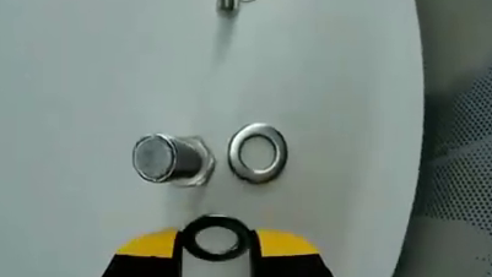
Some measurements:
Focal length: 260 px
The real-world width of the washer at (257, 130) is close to 37 mm.
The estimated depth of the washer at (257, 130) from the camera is 161 mm.
